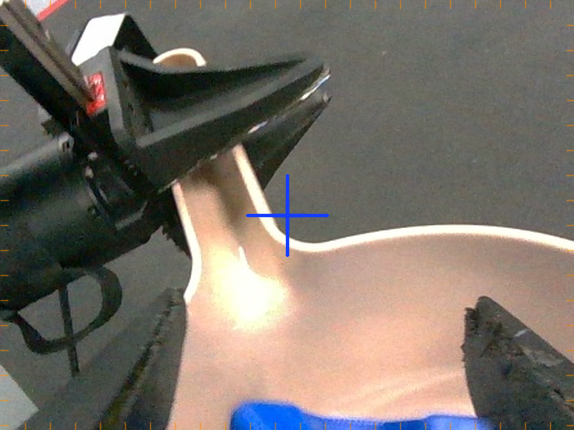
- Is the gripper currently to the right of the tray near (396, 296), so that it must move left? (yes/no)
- No
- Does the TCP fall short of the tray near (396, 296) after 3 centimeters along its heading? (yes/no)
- Yes
